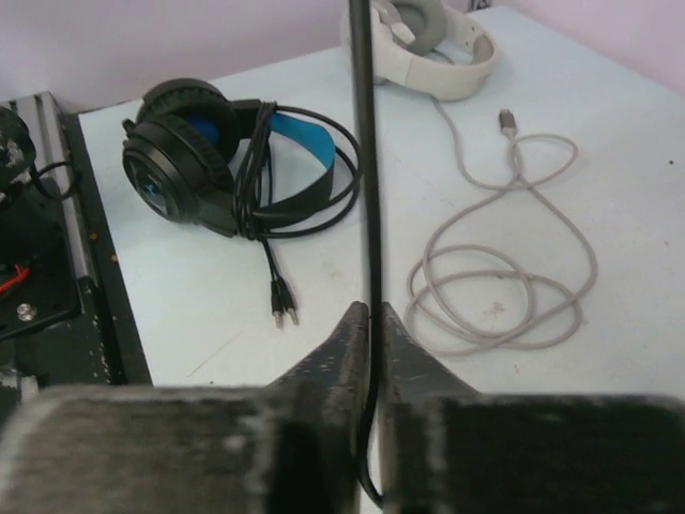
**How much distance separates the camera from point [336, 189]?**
0.483m

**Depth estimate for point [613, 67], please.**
0.627m

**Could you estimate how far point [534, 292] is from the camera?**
0.385m

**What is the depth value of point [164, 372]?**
0.359m

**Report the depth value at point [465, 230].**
0.437m

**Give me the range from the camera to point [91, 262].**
0.445m

